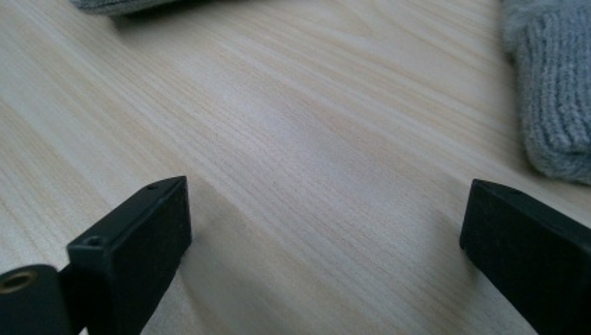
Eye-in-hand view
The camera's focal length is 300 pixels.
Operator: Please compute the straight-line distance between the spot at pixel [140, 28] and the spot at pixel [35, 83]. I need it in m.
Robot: 0.051
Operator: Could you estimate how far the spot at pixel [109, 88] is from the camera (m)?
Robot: 0.130
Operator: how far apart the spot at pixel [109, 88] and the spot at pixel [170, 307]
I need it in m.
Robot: 0.096
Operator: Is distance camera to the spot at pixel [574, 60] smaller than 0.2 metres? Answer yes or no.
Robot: Yes.
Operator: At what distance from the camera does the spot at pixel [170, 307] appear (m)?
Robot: 0.090
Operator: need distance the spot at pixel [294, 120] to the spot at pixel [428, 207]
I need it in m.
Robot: 0.059
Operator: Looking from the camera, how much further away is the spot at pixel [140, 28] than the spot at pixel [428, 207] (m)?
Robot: 0.043
